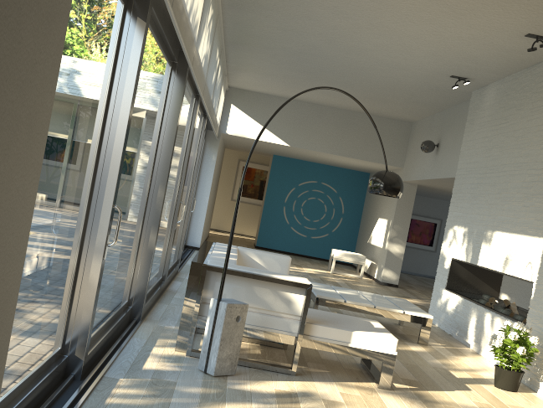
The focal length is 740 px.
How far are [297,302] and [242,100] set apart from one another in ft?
29.0

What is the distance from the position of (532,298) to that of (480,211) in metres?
2.01

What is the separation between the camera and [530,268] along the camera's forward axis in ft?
22.5

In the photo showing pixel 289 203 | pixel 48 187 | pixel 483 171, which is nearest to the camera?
pixel 48 187

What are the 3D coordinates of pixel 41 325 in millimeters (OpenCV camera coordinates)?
(-1091, 575, 3490)

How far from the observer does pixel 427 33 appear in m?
7.33

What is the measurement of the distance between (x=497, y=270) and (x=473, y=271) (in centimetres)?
166

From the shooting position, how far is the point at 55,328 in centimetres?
383

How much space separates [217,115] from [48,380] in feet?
29.0

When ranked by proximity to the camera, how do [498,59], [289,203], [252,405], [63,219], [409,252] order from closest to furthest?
[63,219]
[252,405]
[498,59]
[289,203]
[409,252]

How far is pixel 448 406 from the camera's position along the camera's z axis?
511 cm

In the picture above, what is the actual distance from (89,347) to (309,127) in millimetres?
9912

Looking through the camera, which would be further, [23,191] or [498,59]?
[498,59]

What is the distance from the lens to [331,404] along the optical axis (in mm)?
4568

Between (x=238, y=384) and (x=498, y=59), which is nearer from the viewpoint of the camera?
(x=238, y=384)

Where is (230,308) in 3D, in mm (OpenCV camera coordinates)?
(-260, 662, 4684)

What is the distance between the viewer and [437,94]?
1043cm

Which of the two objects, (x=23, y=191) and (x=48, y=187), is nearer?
(x=23, y=191)

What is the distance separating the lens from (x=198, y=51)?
6339mm

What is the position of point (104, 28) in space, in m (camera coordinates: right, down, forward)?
(-0.83, -0.86, 3.66)

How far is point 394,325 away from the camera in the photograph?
8.65 m

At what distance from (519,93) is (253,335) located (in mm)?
4499

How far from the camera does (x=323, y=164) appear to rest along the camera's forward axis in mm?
17169
